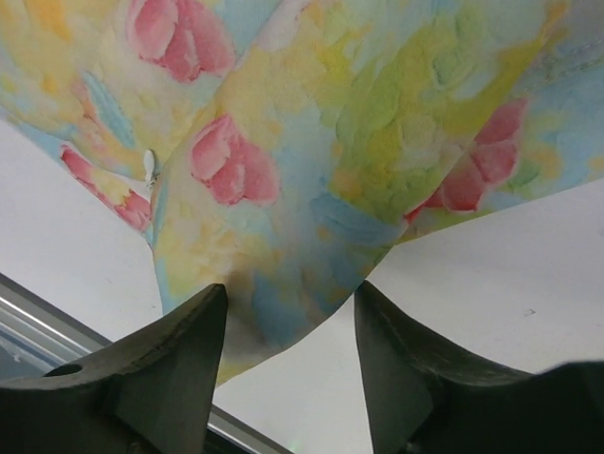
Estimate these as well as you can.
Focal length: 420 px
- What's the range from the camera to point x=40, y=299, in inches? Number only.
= 11.7
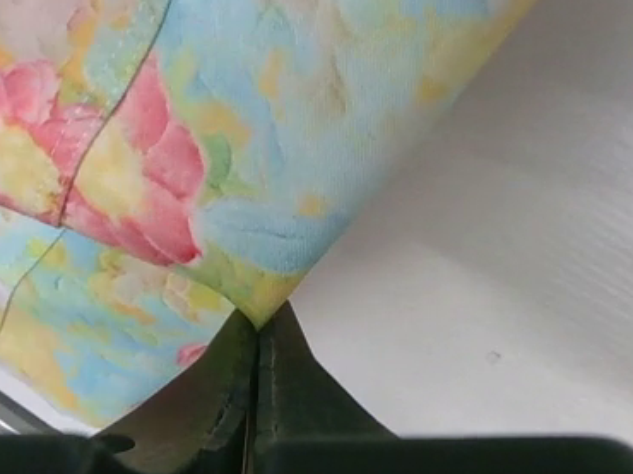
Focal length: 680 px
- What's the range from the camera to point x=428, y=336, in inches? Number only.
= 8.6
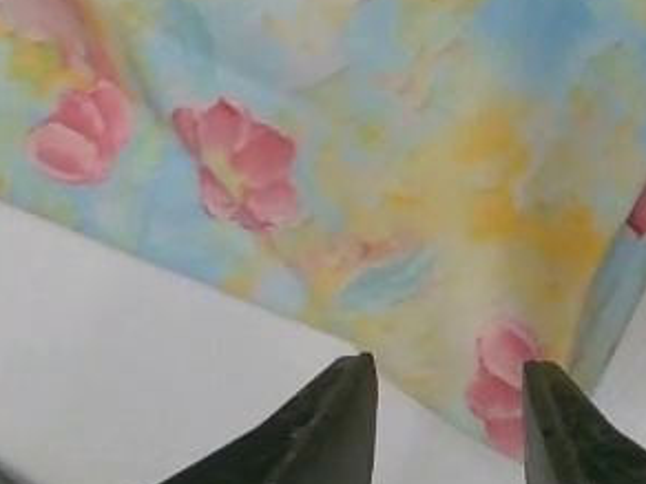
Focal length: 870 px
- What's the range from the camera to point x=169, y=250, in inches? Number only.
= 10.7
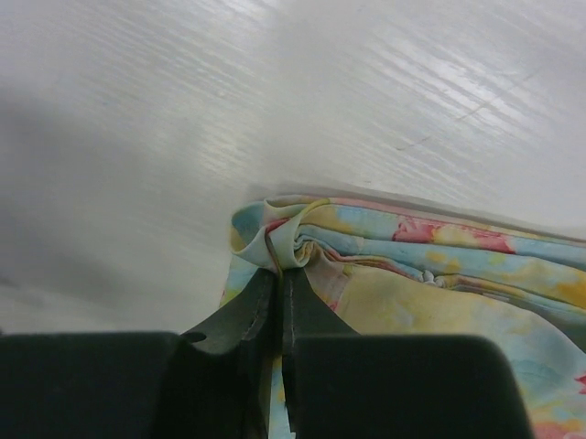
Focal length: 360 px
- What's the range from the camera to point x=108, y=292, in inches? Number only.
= 6.5
